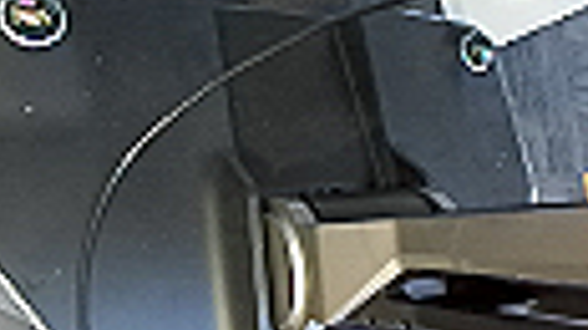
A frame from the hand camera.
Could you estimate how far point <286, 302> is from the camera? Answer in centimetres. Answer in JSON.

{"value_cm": 36.6}

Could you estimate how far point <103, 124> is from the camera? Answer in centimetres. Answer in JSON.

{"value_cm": 40.2}

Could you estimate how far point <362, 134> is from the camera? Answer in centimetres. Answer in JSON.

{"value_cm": 56.1}

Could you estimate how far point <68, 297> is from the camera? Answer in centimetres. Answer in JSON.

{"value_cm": 35.1}

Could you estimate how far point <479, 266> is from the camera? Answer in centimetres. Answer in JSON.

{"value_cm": 24.3}

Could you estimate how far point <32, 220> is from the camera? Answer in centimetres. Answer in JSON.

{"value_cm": 35.6}

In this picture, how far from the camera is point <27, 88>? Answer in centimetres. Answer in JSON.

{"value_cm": 38.2}

